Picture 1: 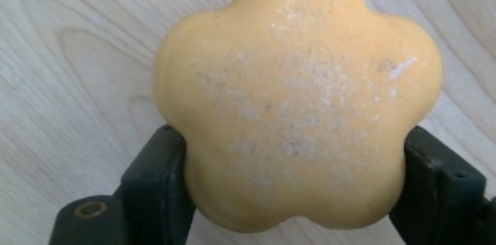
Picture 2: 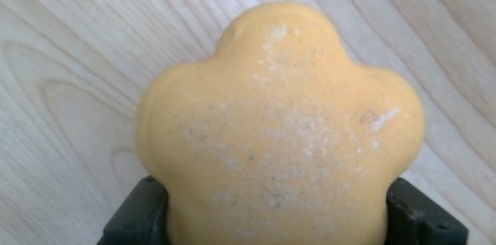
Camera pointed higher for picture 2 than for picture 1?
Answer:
Yes
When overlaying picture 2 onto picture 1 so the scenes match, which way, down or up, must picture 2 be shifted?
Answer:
Up
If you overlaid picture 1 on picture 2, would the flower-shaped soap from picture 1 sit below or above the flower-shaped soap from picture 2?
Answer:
Above
